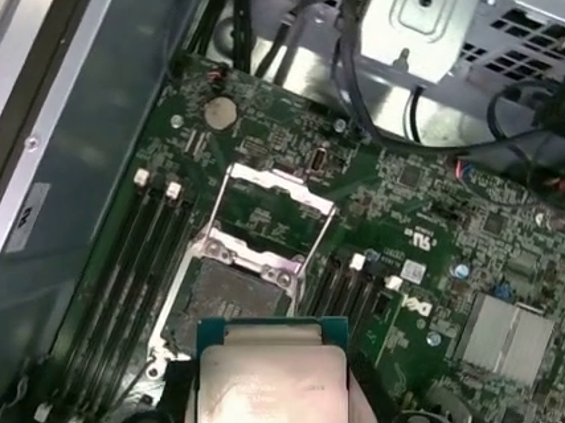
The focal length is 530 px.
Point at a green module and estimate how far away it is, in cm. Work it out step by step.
Pixel: (461, 283)
Endpoints: (104, 224), (563, 408)
Apparent size = √((563 − 104)² + (408 − 224)²) = 495 px
True size ≈ 29.8 cm
Distance = focal length × true size / apparent size = 530 × 29.8 / 495 = 31.9 cm
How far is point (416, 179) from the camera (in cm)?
32.2
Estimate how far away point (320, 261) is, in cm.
31.9
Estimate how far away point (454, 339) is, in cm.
31.5
